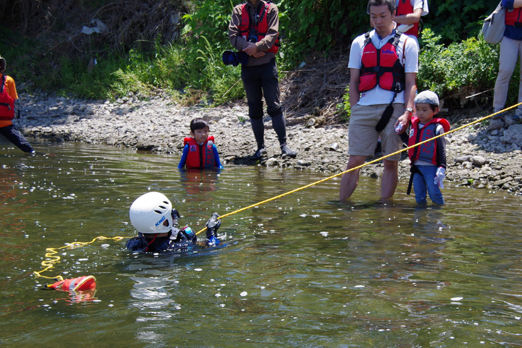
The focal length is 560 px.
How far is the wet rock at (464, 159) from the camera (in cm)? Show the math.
Endpoints: (454, 160), (472, 157)
Physical size ≈ 31.8 cm
Size in the image = √((472 - 454)² + (160 - 157)²) = 18 px
Depth = focal length × physical size / size in the image = 560 × 31.8 / 18 = 989.3 cm
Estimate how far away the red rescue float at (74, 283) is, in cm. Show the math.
Endpoints: (47, 287), (96, 278)
Physical size ≈ 36.5 cm
Size in the image = √((96 - 47)² + (287 - 278)²) = 50 px
Depth = focal length × physical size / size in the image = 560 × 36.5 / 50 = 408.8 cm
